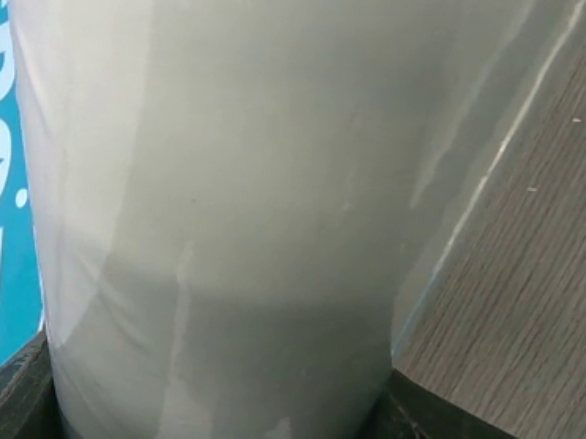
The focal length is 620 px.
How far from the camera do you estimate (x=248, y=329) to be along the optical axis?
0.256 ft

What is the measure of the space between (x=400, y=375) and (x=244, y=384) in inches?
1.50

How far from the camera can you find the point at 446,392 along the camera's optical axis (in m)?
0.29

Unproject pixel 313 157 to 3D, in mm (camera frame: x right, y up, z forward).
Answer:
(2, 6, 66)

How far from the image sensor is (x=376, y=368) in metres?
0.09

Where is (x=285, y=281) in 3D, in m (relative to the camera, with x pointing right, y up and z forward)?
(-0.001, -0.008, 0.074)

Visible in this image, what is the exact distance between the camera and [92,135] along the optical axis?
66mm

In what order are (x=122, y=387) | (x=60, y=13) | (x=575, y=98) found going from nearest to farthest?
(x=60, y=13), (x=122, y=387), (x=575, y=98)

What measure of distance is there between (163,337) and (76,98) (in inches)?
1.27

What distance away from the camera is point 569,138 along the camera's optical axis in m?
0.29

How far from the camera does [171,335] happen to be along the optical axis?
0.258 feet

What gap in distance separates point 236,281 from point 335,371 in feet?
0.08

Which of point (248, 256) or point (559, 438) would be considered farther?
point (559, 438)

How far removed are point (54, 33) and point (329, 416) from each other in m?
0.07

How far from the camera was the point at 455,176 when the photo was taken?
0.07m

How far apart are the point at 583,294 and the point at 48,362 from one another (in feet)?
0.76

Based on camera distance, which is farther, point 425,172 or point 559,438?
point 559,438

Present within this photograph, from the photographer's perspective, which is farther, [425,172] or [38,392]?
[38,392]

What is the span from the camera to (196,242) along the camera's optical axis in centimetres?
7.1

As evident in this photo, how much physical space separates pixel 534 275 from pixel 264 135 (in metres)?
0.25

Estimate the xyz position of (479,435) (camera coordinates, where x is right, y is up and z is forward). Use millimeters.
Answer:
(25, -29, 85)

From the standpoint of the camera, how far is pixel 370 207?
0.07 metres

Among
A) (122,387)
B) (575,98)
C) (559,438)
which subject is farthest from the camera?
(575,98)
